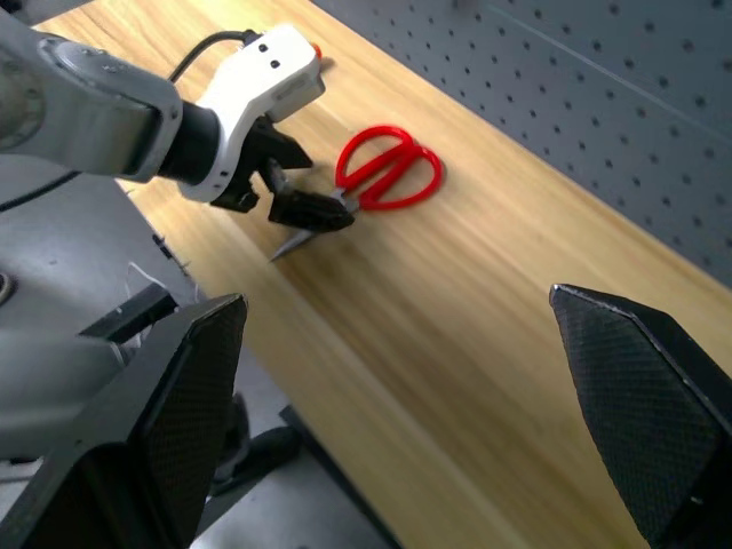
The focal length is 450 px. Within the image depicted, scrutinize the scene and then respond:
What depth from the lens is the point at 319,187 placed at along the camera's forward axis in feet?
1.279

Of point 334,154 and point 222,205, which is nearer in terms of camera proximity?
point 222,205

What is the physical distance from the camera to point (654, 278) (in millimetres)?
336

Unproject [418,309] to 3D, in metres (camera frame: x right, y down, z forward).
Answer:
(0.040, 0.029, 0.332)

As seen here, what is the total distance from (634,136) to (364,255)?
0.211 m

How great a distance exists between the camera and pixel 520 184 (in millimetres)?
383

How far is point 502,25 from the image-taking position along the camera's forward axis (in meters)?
0.346

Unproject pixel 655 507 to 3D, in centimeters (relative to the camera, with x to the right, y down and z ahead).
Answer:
(4.5, 3.6, 6.8)

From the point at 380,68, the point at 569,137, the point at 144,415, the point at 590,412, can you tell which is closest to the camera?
the point at 144,415

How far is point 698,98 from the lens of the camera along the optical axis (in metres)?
0.274

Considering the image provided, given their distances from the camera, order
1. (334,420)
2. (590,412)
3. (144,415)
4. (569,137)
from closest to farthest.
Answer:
1. (144,415)
2. (590,412)
3. (334,420)
4. (569,137)

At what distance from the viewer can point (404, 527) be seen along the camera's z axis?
0.268 m

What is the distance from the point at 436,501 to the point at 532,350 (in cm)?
11.9

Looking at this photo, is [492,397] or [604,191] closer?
[492,397]

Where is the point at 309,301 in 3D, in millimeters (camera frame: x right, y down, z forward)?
(-40, 24, 339)

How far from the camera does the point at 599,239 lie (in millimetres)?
354

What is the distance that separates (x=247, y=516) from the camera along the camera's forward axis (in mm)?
858

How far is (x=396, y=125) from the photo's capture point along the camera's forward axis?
422mm

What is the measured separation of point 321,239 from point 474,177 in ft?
0.463

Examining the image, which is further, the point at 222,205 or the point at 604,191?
the point at 604,191

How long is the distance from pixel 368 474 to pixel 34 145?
0.254 m

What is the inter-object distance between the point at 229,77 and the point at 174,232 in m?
0.154

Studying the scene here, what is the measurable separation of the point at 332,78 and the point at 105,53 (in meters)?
0.262
